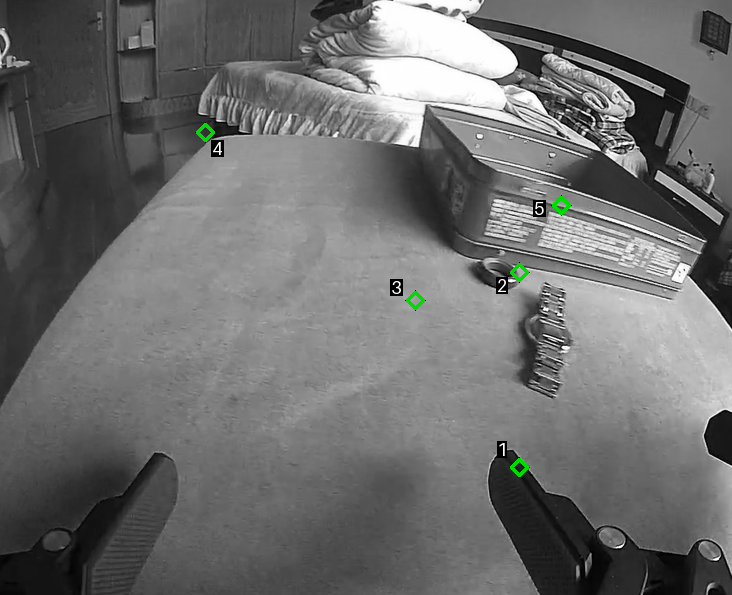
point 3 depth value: 22.8 cm
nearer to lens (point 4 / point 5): point 5
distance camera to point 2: 27.7 cm
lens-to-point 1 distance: 9.6 cm
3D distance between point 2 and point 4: 270.5 cm
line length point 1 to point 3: 14.0 cm
